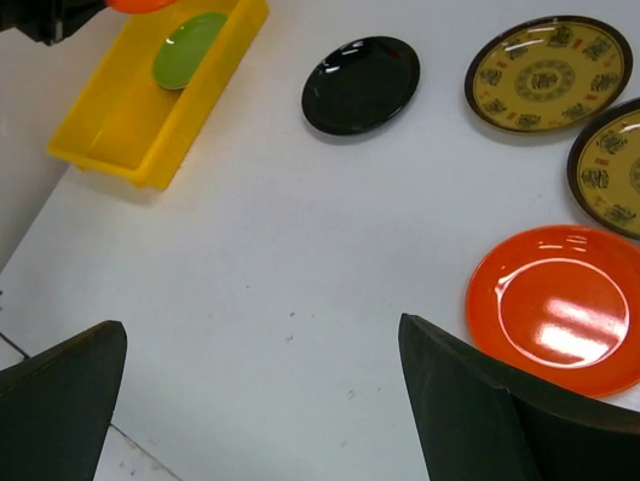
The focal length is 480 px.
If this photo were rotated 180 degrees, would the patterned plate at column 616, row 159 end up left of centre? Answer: Yes.
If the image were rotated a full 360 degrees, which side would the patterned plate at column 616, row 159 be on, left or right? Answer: Right.
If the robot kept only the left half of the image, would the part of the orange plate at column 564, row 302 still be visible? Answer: No.
